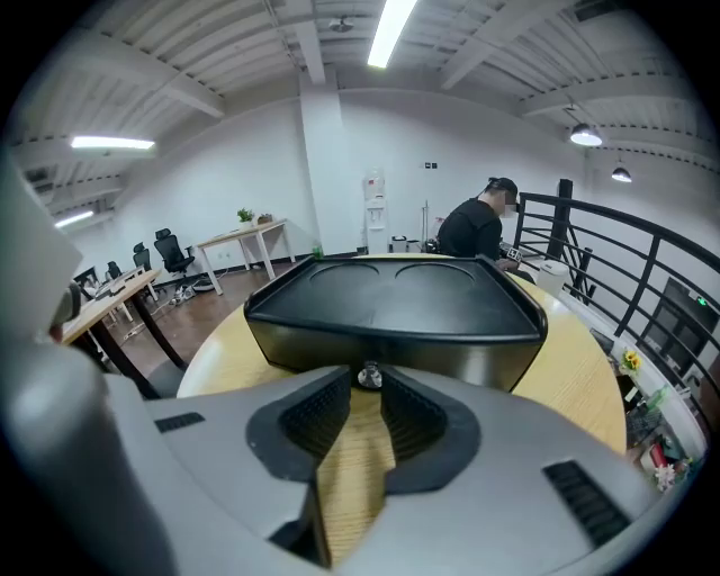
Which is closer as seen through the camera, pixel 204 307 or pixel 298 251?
pixel 204 307

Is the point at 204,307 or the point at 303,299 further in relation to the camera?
the point at 204,307

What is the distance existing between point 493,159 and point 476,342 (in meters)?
3.704

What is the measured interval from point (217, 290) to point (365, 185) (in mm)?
2572

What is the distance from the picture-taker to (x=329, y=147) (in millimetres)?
1917

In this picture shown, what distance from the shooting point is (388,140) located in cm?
202.8

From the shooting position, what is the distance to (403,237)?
94.33 inches

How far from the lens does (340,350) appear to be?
12.6 cm

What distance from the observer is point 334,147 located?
6.317 feet

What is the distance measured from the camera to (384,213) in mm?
2270

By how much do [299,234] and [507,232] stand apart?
3.890 metres

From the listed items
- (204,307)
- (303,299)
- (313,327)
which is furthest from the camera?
(204,307)

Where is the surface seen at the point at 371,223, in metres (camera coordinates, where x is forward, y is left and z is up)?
(2.369, -0.155, 0.899)

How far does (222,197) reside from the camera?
2.173 m

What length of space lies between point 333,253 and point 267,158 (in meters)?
1.832

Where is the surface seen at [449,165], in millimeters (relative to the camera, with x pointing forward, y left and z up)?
(2203, -1410, 1910)

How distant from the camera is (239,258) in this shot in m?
2.685

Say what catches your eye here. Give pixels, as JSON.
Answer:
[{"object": "small metal knob", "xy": [368, 377]}]
